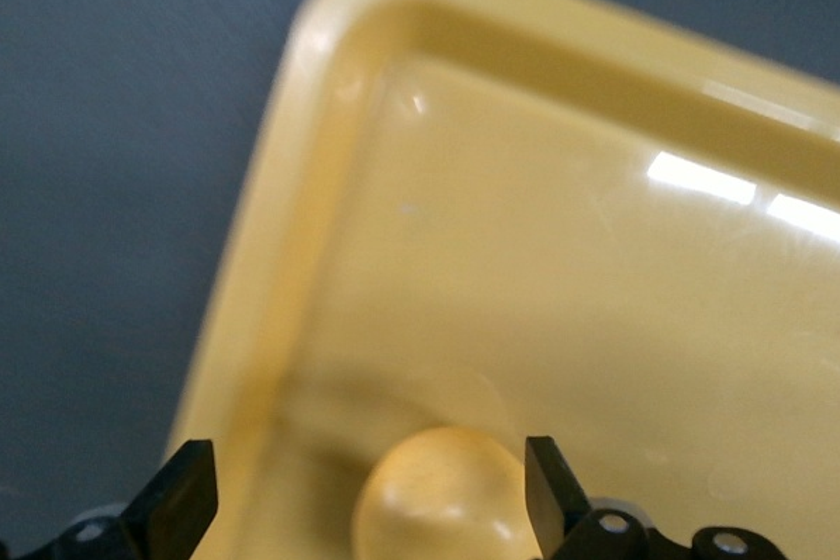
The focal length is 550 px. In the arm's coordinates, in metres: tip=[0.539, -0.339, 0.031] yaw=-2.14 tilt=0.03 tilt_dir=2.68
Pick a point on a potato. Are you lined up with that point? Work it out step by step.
Potato: pixel (438, 511)
Spot straight below the gripper: (378, 425)
Error right in the image ≈ 0.021 m
Error up in the image ≈ -0.022 m
Image right, in the arm's axes = (cos(yaw), sin(yaw)) = (cos(-2.14), sin(-2.14)) = (-0.539, -0.842)
Image up, in the arm's axes = (-sin(yaw), cos(yaw)) = (0.842, -0.539)
Move = error right × image right + error up × image up = 0.021 × (-0.539, -0.842) + (-0.022) × (0.842, -0.539) = (-0.030, -0.006) m
Goal = tip + move = (0.539, -0.339) + (-0.030, -0.006) = (0.509, -0.345) m
Length of the move = √((-0.030)² + (-0.006)²) = 0.031 m
Lined up (within 0.02 m)? 0.031 ≥ 0.02, so no
